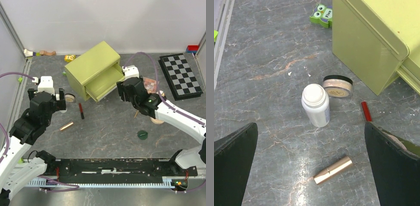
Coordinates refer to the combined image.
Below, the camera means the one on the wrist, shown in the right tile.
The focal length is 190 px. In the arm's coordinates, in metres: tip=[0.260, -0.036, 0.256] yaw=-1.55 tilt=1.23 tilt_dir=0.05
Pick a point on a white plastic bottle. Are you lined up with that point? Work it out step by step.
White plastic bottle: pixel (316, 105)
Going straight down, the gripper lands at: (323, 153)
Offset right in the picture ≈ -0.003 m
Offset up in the picture ≈ 0.055 m
Picture right, in the arm's axes = (cos(yaw), sin(yaw)) = (cos(-1.55), sin(-1.55)) = (0.021, -1.000)
Picture up, in the arm's axes = (-sin(yaw), cos(yaw)) = (1.000, 0.021)
Move = offset right × picture right + offset up × picture up = -0.003 × (0.021, -1.000) + 0.055 × (1.000, 0.021) = (0.055, 0.004) m
New position = tip + move = (0.260, -0.036) + (0.055, 0.004) = (0.315, -0.032) m
Distance to move = √(0.055² + 0.004²) = 0.055 m
Lined up (within 0.02 m)? 0.055 ≥ 0.02, so no
